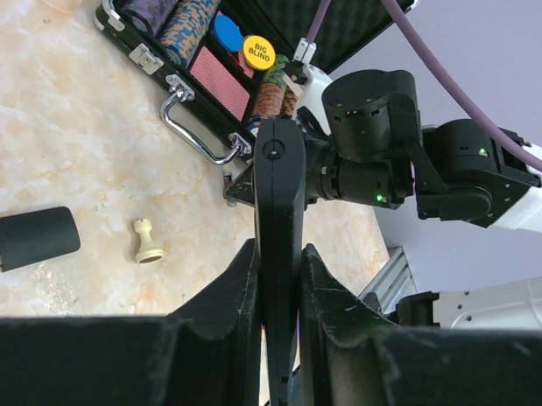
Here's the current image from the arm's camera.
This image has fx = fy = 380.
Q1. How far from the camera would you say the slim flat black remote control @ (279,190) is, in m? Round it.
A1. Its depth is about 0.10 metres.

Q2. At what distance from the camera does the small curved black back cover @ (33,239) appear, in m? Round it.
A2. 0.28 metres from the camera.

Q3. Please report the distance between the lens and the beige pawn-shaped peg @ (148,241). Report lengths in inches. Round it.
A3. Close to 14 inches.

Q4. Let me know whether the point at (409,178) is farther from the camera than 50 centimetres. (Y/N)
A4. N.

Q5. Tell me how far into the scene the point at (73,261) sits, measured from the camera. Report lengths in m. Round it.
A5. About 0.31 metres from the camera.

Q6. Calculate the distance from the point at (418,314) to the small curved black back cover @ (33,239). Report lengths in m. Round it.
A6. I'd say 0.46 metres.

